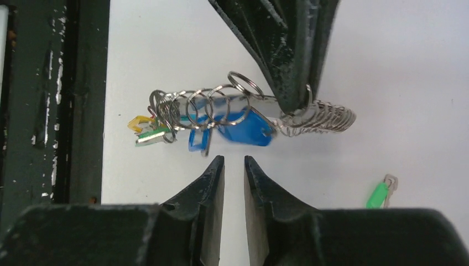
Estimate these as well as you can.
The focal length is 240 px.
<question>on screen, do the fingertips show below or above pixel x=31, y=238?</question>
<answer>above</answer>
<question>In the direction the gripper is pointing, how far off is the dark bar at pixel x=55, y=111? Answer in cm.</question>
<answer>approx. 8.5 centimeters</answer>
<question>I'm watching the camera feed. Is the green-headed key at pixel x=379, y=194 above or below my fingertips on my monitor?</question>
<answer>below</answer>
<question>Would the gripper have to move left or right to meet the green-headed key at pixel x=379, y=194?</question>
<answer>right</answer>
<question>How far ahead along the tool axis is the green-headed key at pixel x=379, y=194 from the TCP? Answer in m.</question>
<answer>approx. 0.058 meters</answer>
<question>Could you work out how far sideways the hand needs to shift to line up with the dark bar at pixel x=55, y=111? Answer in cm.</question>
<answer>left by 17.8 centimeters</answer>
